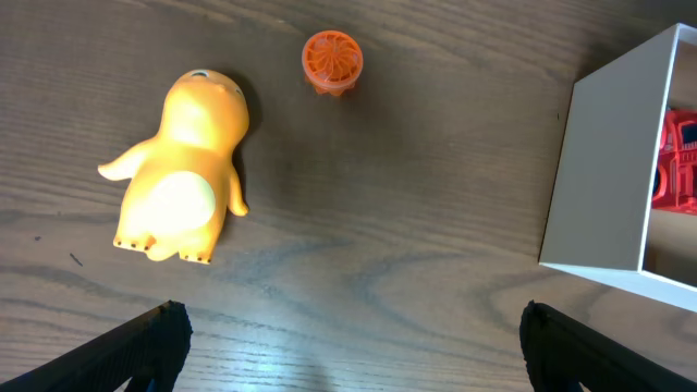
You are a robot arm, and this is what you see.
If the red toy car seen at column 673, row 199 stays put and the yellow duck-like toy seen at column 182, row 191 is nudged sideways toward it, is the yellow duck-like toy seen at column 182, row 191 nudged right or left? right
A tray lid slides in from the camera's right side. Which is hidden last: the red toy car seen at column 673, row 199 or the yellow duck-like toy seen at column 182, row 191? the yellow duck-like toy
